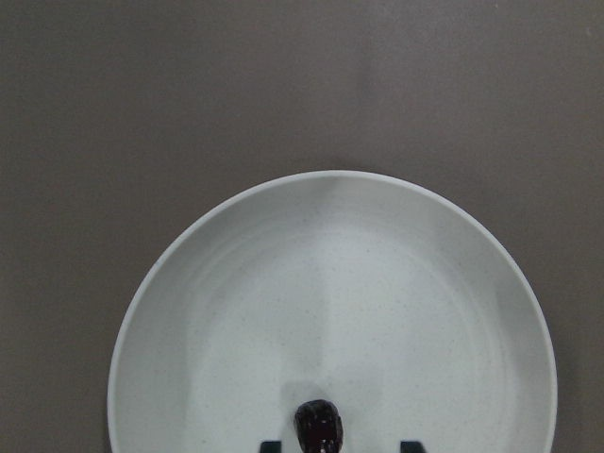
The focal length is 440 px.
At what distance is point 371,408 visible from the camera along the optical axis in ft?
0.708

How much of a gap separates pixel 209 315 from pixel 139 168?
0.269 feet

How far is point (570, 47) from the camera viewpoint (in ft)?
0.772

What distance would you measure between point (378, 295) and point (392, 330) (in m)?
0.019

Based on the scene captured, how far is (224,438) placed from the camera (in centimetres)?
20.9

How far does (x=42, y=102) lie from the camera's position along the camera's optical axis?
21.9cm

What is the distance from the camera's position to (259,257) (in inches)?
8.34

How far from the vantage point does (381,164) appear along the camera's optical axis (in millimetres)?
227

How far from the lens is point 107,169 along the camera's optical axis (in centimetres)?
21.9

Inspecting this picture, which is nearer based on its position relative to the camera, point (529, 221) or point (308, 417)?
point (308, 417)

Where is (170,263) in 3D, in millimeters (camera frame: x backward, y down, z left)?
(-193, 17, 59)

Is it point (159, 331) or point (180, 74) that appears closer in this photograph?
point (159, 331)

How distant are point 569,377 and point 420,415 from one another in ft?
0.272

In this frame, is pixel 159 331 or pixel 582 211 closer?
pixel 159 331

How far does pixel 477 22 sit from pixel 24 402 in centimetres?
30.2

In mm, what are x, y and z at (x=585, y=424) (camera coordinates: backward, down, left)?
(-226, 104, -147)

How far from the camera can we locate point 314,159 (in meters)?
0.225

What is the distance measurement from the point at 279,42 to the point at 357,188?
0.293ft

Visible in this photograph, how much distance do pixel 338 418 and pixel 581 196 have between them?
0.171 m

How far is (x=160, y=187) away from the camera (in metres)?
0.220

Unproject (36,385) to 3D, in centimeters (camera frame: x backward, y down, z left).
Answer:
(-21.2, 7.8, 13.0)
